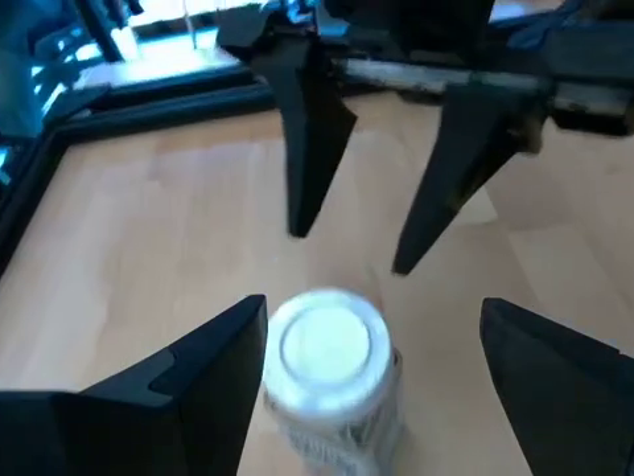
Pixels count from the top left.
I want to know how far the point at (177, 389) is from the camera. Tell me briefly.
About 0.062 m from the camera.
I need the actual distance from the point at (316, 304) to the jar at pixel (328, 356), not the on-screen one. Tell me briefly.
Close to 0.021 m.
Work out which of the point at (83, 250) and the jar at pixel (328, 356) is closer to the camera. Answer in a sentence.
The jar at pixel (328, 356) is the nearer one.
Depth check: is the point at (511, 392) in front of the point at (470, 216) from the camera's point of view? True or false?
true
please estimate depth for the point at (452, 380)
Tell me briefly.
0.234 m from the camera.
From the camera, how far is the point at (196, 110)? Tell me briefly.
Close to 0.440 m.
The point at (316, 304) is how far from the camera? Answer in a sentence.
It's 0.153 m away.
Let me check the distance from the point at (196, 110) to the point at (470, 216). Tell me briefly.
About 0.293 m apart.
